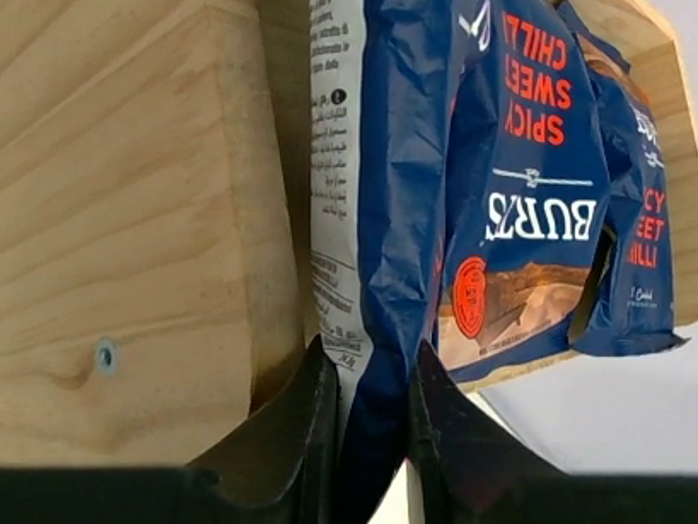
I'd like to know which is nearer the camera: the side panel at [60, 183] or the spot at pixel [639, 163].
Options: the side panel at [60, 183] | the spot at pixel [639, 163]
the side panel at [60, 183]
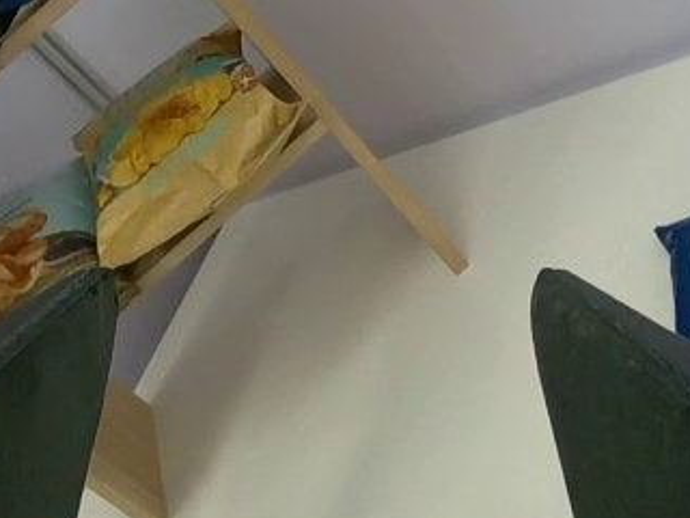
I'd like to know which is nearer the camera: the spot at pixel [63, 145] or the shelf at [290, 83].
Options: the spot at pixel [63, 145] | the shelf at [290, 83]
the shelf at [290, 83]
